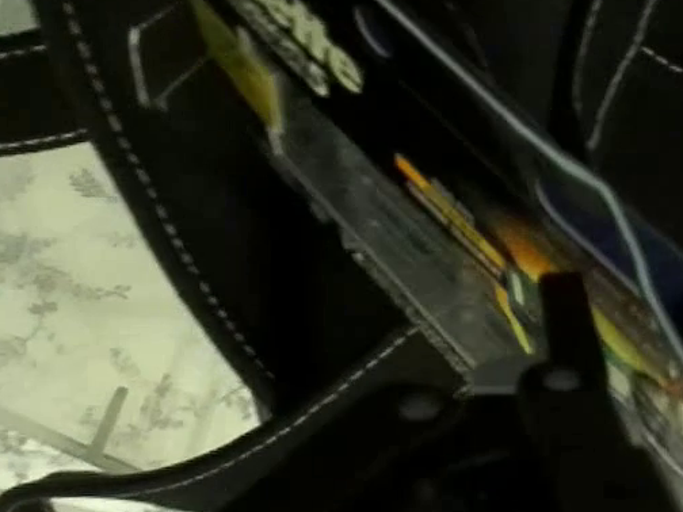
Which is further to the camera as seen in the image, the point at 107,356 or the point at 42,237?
the point at 107,356

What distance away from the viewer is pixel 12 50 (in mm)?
271

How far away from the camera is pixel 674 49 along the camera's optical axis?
1.065 feet

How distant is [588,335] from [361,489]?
49 millimetres

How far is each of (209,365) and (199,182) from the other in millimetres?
450

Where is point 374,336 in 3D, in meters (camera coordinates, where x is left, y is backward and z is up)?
(-0.010, -0.283, -0.023)

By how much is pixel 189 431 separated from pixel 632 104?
19.73 inches

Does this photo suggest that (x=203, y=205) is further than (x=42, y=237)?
No

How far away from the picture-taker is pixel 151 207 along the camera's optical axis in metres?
0.27

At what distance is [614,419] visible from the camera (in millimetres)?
114

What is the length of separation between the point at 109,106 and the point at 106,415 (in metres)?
0.54

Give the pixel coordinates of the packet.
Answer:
(465, 220)

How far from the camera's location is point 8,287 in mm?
686

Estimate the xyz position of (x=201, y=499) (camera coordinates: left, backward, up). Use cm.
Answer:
(4.0, -30.3, -7.1)

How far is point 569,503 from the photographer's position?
0.09m

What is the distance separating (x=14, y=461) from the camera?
793 mm

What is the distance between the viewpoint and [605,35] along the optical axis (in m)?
0.31
